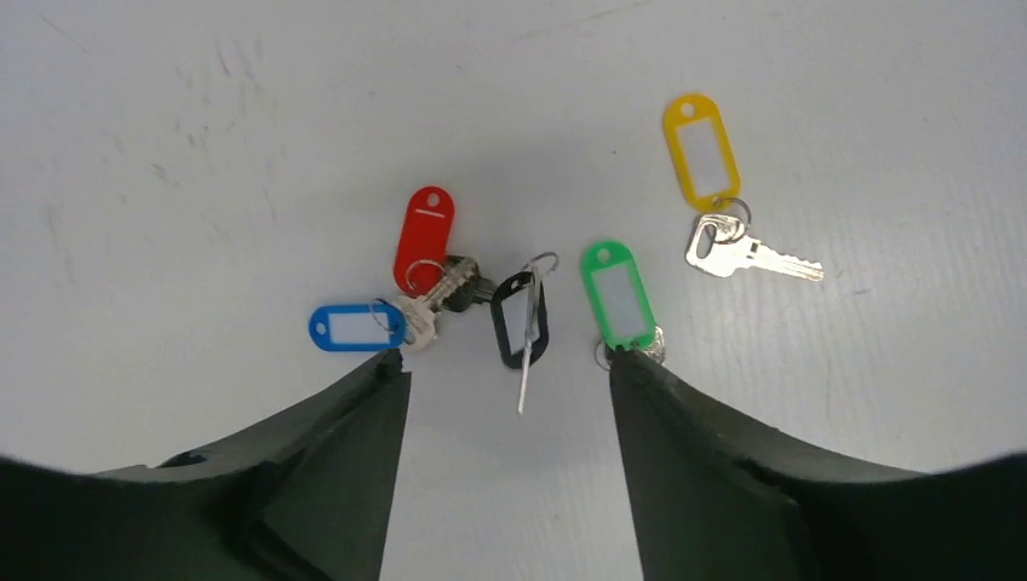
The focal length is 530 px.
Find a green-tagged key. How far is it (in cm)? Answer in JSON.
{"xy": [614, 289], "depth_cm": 22.6}
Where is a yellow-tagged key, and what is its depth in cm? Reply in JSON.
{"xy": [693, 126], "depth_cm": 21.7}
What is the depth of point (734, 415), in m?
0.095
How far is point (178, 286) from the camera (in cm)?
27.4
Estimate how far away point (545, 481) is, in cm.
23.8
